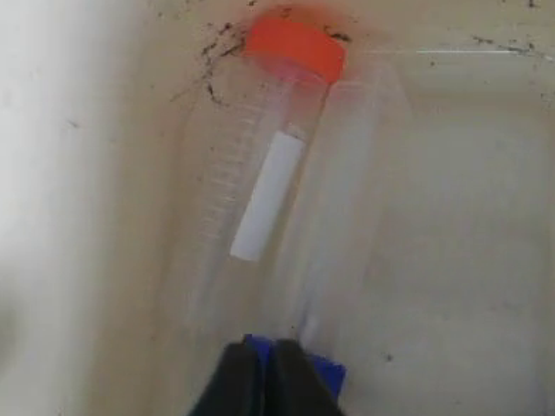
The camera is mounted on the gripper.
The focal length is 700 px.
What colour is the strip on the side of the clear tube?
White
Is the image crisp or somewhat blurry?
Somewhat blurry
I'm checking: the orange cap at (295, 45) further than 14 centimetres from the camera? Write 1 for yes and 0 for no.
1
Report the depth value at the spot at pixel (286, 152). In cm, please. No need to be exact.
24 centimetres
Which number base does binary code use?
Base 2
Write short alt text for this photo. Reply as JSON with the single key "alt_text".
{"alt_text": "Clear plastic tubes, one with a bright screw cap, lying on a pale, dirt-speckled surface, with a dark gripper at the bottom edge."}
